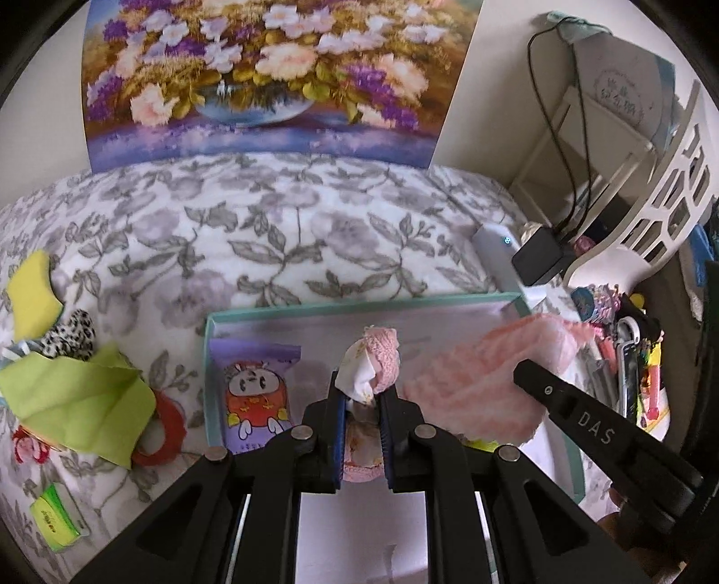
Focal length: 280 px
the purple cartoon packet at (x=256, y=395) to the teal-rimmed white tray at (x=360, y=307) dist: 0.10 meters
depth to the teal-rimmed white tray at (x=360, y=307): 0.21 meters
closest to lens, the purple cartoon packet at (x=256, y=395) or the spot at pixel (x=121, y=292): the purple cartoon packet at (x=256, y=395)
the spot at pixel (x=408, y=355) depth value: 0.23 meters
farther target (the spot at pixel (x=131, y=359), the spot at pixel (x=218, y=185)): the spot at pixel (x=218, y=185)
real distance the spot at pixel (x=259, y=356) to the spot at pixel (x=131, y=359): 0.12 meters
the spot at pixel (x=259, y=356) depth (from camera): 0.17 meters
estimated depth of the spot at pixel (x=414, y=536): 0.15 meters
